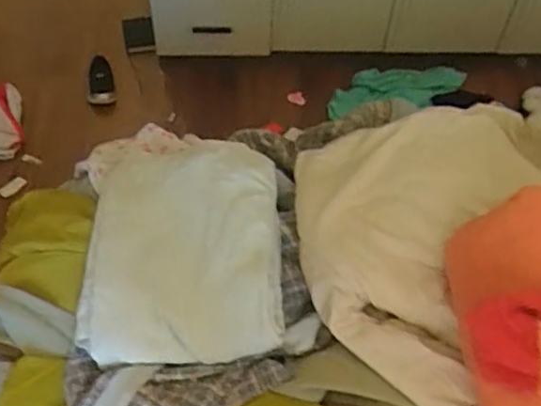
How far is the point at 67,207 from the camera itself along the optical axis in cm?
101.7

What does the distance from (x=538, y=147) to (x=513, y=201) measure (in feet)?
0.748

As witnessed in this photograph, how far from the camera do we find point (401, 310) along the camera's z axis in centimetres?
82.1

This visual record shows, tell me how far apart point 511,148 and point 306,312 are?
386mm

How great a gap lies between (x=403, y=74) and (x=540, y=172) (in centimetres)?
107.6

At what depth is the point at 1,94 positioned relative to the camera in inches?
72.90

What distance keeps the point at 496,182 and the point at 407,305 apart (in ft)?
0.763

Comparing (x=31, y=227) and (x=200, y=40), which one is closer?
(x=31, y=227)

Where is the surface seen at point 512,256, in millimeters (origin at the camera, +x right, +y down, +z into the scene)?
(282, 62, 771)

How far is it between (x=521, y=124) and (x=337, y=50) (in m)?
1.053

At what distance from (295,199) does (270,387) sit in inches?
11.10

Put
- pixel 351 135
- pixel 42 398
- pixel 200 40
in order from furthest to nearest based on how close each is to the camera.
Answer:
pixel 200 40, pixel 351 135, pixel 42 398

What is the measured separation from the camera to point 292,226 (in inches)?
37.42

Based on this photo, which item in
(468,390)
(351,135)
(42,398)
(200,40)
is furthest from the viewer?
(200,40)

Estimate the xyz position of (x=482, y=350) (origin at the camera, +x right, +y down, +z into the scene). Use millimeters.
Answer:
(222, 154, 690)

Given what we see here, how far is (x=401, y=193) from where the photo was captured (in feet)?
2.934

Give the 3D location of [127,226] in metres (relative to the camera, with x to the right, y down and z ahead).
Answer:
(-0.202, 0.033, 0.913)

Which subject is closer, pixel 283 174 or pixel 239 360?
pixel 239 360

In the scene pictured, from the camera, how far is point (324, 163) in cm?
97.9

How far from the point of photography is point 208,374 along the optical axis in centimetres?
82.2

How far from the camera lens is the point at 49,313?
0.869 meters

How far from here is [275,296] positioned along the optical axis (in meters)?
0.854

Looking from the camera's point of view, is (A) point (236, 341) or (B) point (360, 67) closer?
(A) point (236, 341)
